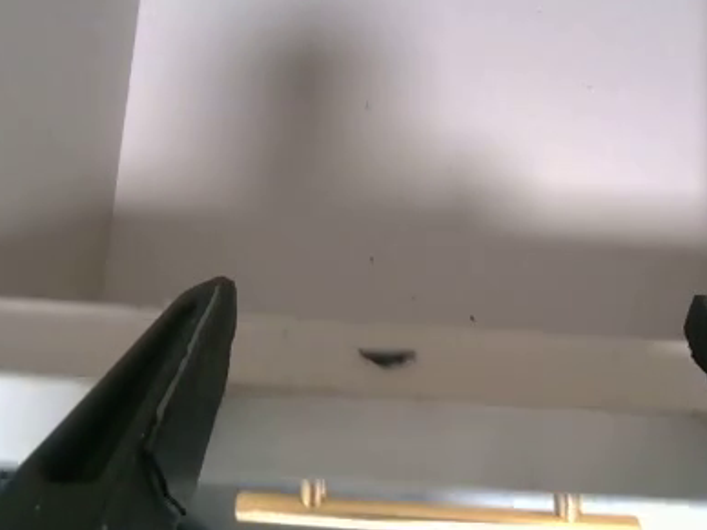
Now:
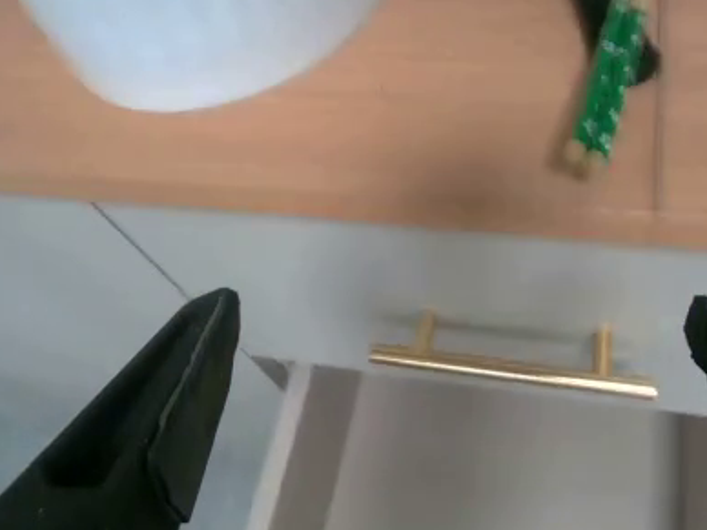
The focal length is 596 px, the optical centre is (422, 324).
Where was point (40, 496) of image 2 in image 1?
on the gripper
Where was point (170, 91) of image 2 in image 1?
out of view
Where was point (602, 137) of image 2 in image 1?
out of view
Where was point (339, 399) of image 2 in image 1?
out of view
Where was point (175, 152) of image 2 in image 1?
out of view
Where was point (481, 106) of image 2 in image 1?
out of view
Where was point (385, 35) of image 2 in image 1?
out of view
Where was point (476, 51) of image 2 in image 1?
out of view
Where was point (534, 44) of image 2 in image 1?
out of view
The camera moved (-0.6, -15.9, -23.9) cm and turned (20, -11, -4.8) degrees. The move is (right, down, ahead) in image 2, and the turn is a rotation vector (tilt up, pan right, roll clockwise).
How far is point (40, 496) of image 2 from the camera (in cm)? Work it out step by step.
In image 1: it moves with the camera, so can't triangulate
Depth by eye ≈ 7.4 cm
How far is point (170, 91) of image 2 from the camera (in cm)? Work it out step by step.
In image 1: out of view, so can't triangulate
Depth by eye ≈ 23.0 cm
